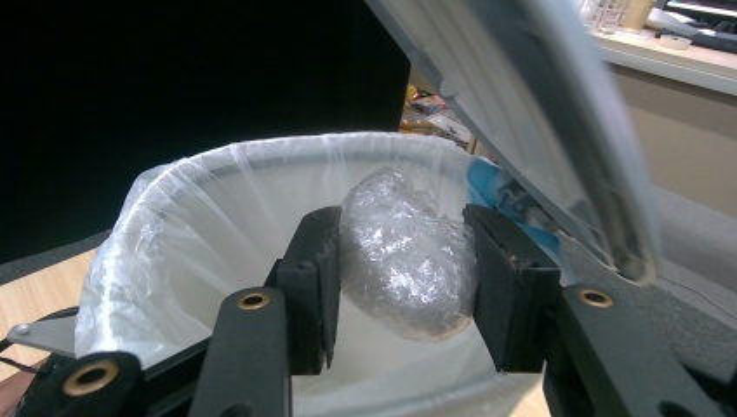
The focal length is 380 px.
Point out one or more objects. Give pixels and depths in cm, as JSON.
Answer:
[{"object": "crumpled plastic wad", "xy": [405, 261], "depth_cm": 9.4}]

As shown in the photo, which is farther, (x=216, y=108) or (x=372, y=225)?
(x=216, y=108)

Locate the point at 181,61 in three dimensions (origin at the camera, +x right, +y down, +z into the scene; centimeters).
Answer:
(-51.9, -40.9, 104.7)

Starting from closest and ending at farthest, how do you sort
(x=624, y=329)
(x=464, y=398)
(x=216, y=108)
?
(x=624, y=329) < (x=464, y=398) < (x=216, y=108)

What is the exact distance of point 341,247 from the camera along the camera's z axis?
0.102 metres

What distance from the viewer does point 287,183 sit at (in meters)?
0.264

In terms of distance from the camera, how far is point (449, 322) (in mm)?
89

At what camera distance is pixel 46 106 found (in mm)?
945

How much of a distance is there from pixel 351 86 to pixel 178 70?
610 mm

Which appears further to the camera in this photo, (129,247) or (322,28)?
(322,28)

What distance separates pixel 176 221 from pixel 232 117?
3.710ft

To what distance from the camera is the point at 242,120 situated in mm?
1266

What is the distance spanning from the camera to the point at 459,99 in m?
0.225

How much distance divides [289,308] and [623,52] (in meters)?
1.472

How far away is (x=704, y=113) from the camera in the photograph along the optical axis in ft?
3.690

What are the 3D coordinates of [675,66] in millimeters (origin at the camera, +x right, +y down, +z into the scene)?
(905, -416, 1104)

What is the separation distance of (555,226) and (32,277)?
21.28 inches

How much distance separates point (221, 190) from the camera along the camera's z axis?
237 millimetres
